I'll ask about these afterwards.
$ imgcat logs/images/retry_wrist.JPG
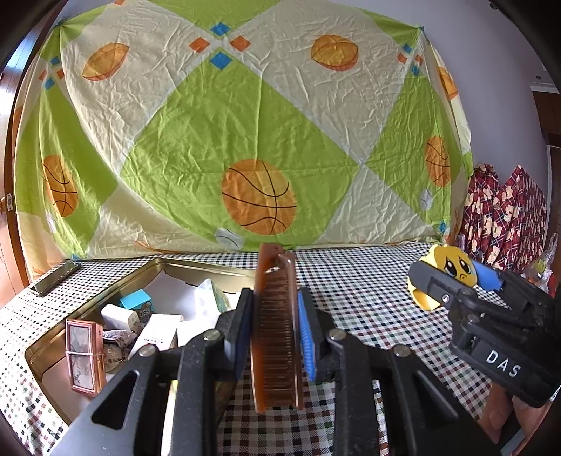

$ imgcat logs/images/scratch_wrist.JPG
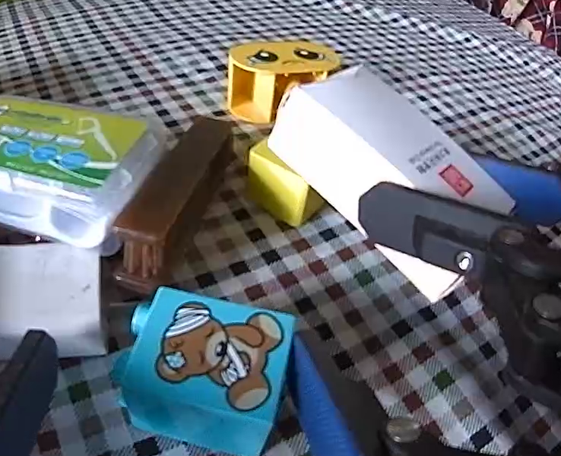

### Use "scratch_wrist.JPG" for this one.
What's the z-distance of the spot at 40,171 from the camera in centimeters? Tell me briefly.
Its depth is about 12.4 centimeters.

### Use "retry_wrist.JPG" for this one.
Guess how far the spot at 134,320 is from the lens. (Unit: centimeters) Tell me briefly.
The spot at 134,320 sits about 19.4 centimeters away.

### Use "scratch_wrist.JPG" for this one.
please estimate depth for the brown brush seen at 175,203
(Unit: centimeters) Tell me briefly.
Close to 13.9 centimeters.

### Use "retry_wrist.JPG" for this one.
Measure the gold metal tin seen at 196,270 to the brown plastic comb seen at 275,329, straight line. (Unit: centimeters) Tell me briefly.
About 24.4 centimeters apart.

